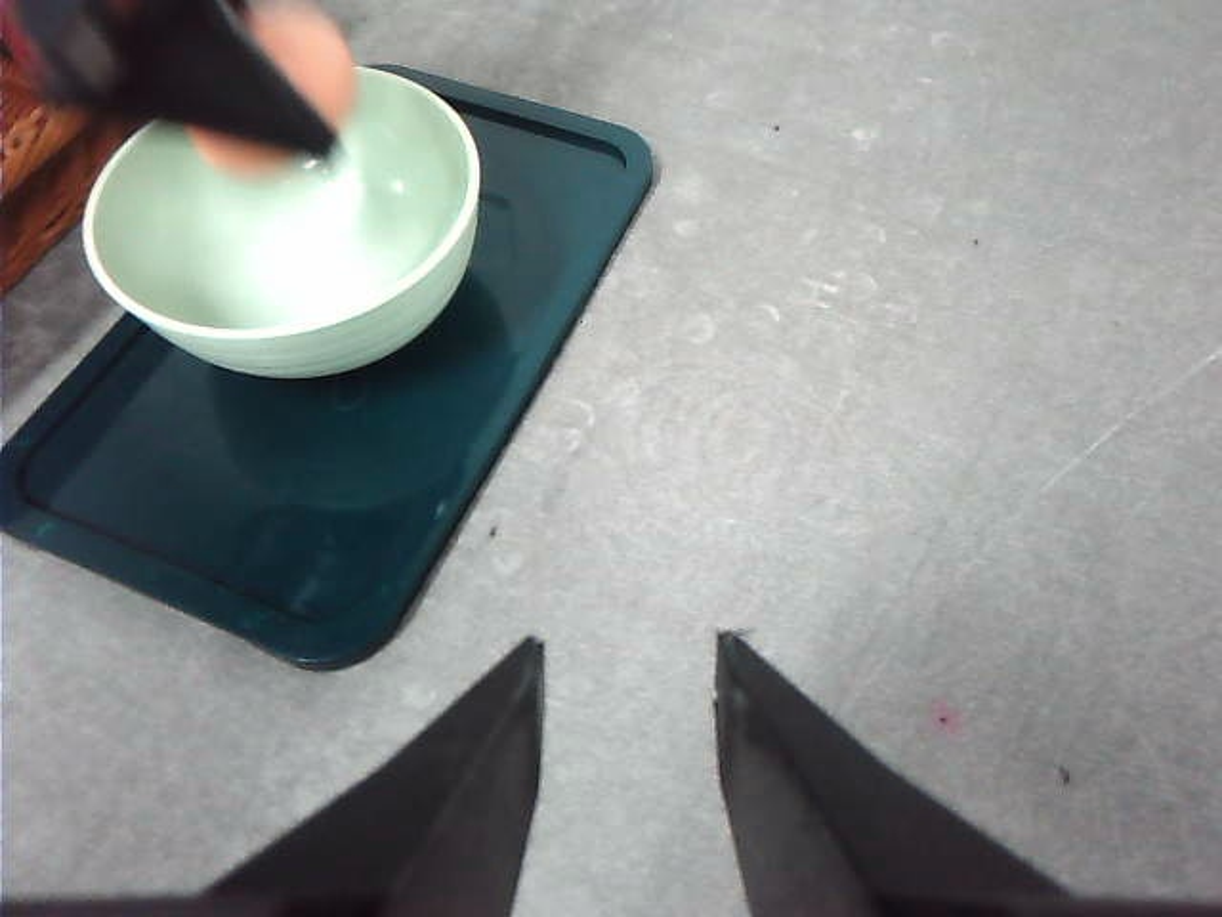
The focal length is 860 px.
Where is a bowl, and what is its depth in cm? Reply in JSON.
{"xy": [298, 272], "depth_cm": 34.7}
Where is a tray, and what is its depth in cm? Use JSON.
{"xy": [281, 511], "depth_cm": 30.0}
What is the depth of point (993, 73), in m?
0.427
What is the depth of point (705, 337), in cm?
34.4
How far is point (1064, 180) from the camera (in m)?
0.388
